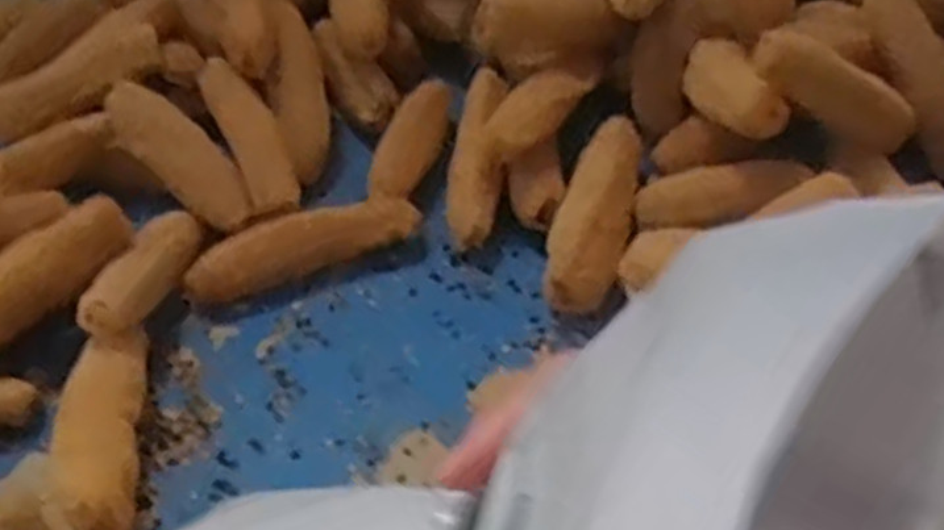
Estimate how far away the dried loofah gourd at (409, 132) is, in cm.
123.5
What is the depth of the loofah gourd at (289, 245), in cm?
113.9
